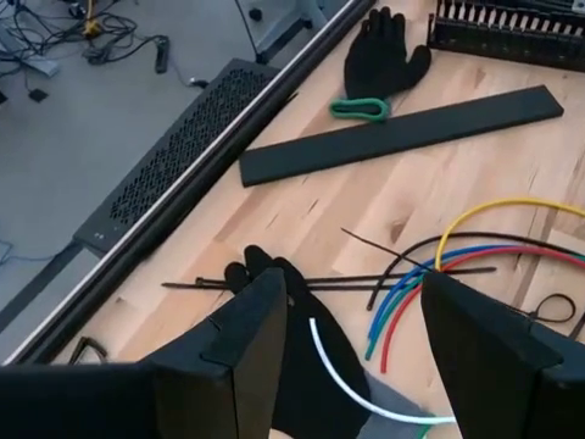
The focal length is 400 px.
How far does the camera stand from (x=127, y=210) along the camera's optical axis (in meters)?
0.839

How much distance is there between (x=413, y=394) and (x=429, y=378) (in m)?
0.020

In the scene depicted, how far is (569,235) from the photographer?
37.6cm

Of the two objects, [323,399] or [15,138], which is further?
[15,138]

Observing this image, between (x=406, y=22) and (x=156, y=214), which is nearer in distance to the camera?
(x=156, y=214)

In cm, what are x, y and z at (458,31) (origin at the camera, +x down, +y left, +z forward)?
(-25.8, -22.8, 52.3)

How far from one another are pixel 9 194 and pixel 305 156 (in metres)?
1.783

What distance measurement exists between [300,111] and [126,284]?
30.1 centimetres

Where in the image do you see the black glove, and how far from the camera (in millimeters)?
(384, 61), 535 millimeters

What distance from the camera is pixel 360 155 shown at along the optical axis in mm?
466

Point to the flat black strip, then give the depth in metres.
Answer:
[405,128], 0.477 metres

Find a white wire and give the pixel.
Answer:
[335, 376]

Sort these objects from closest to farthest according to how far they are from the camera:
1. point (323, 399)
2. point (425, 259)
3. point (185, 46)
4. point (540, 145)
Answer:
1. point (323, 399)
2. point (425, 259)
3. point (540, 145)
4. point (185, 46)

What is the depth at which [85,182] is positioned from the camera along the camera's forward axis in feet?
5.728

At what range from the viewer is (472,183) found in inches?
16.85

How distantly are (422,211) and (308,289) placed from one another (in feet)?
0.493

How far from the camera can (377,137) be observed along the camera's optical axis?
0.476 metres

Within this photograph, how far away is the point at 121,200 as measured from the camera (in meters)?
0.858

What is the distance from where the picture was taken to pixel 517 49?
19.82 inches

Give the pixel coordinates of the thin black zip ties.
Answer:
[419,264]

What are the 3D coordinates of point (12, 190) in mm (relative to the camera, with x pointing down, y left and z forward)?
(-123, 1199, 1786)
